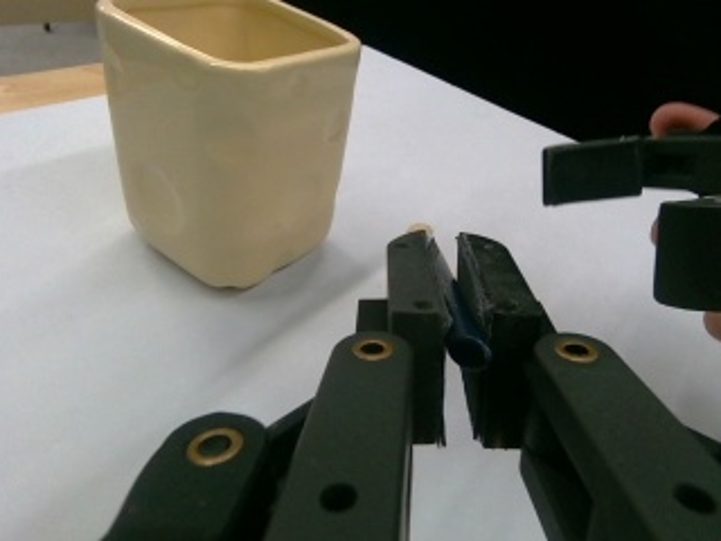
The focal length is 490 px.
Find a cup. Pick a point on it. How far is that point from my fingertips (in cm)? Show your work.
Where the fingertips would meet: at (438, 279), depth ≈ 11.2 cm
Cup: at (233, 71), depth ≈ 16.3 cm
Ahead = object depth − fingertip depth = 16.3 − 11.2 = 5.1 cm
Right of the fingertips ≈ -6.4 cm
Down from the fingertips ≈ -6.9 cm
Straight-line distance = √(ahead² + right² + down²) = √(5.1² + (-6.4)² + (-6.9)²) = 10.7 cm
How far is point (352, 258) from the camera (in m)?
0.28
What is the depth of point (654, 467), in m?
0.05
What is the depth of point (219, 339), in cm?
21.7
